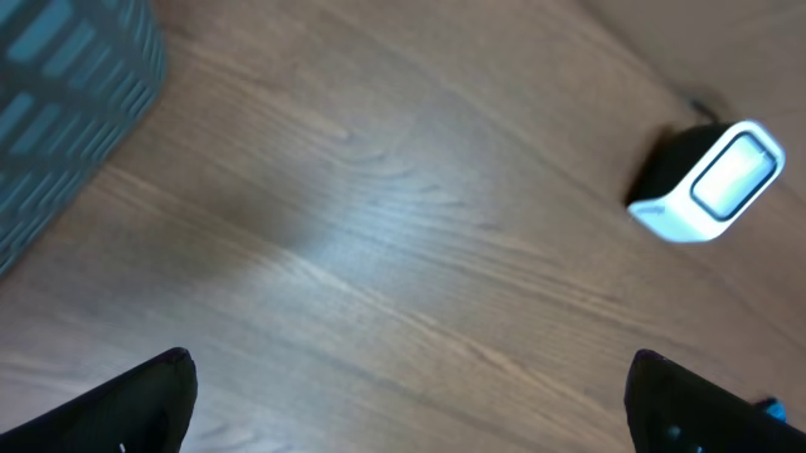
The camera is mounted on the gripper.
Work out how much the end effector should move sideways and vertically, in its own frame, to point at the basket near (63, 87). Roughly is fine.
15 cm left; 5 cm up.

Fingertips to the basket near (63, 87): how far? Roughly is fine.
20 cm.

